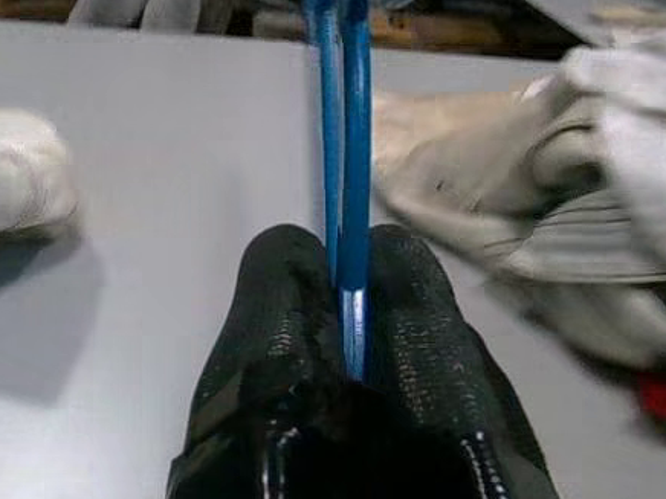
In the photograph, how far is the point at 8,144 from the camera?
0.931 feet

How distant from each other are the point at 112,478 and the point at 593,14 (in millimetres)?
991

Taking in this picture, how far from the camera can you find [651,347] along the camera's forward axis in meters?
0.266

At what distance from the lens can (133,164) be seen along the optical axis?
40.1 centimetres

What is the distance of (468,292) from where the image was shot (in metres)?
0.323

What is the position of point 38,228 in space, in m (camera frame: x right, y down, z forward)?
(-0.155, -0.011, 0.314)

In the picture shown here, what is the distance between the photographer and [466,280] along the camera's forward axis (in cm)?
33.3

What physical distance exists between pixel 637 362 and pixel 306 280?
0.246 meters

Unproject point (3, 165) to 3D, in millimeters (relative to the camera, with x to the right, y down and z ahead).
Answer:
(-150, -38, 270)

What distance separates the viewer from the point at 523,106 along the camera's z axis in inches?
13.50

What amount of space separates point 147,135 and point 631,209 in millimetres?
322

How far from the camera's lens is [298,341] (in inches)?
2.56

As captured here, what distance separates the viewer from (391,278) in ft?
0.257

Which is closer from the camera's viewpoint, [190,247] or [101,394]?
[101,394]

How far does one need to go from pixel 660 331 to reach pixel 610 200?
5.6 cm

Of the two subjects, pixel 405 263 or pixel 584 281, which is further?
pixel 584 281

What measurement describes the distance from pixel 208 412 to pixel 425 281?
0.102 feet

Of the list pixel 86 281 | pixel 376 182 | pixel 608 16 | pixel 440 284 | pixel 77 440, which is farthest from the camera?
pixel 608 16

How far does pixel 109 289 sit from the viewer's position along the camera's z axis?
294 millimetres

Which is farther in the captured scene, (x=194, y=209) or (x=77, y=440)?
(x=194, y=209)

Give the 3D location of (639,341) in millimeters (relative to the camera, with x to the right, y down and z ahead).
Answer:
(126, 38, 269)

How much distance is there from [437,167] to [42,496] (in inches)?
10.41

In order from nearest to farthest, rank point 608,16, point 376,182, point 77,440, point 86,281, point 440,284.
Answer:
point 440,284 < point 77,440 < point 86,281 < point 376,182 < point 608,16
